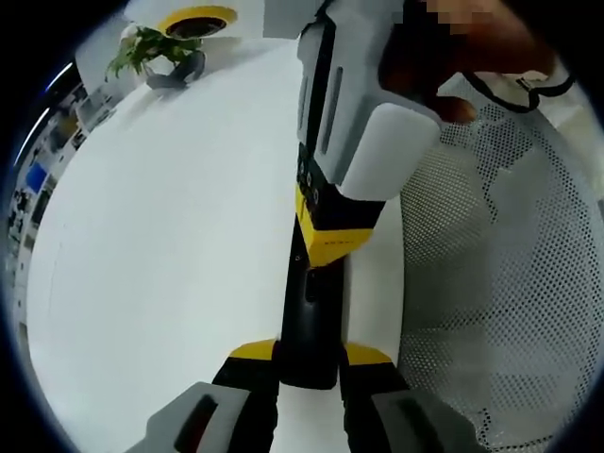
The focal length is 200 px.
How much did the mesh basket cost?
Can't tell from the photo.
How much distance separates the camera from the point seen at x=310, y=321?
It's roughly 0.123 m from the lens.
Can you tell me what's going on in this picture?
A gripper with yellow-tipped fingers is at one end of a long black object over a white table, while a grey, black and yellow device meets it from the other side, next to a mesh basket.
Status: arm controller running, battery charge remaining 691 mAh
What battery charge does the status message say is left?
The status message says 691 mAh of charge remains.
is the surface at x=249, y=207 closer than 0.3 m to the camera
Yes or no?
yes
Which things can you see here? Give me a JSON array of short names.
["white table", "gripper with yellow-tipped fingers", "grey, black and yellow device", "long black object", "mesh basket", "potted plant", "hand"]
